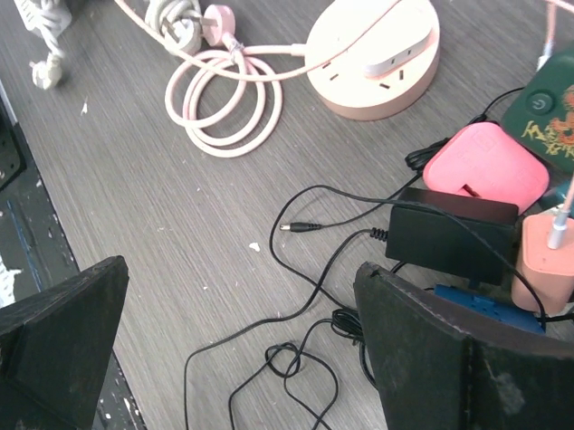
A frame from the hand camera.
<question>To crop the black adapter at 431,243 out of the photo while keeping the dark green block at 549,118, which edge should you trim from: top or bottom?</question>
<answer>bottom</answer>
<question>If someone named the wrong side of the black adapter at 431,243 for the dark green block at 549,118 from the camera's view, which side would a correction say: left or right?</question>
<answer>right</answer>
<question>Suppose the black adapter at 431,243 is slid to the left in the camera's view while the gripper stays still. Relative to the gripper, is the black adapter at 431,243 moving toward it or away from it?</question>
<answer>toward it</answer>
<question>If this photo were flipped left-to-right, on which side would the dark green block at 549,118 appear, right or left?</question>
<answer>left</answer>
